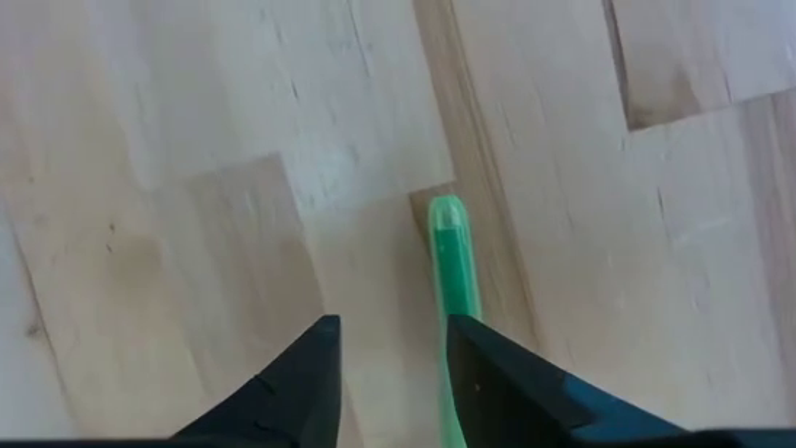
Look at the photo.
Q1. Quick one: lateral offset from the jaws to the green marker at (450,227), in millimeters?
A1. Right 14mm

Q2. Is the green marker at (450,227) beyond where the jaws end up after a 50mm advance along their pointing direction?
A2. No

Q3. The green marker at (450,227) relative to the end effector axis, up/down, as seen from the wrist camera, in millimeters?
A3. Up 19mm

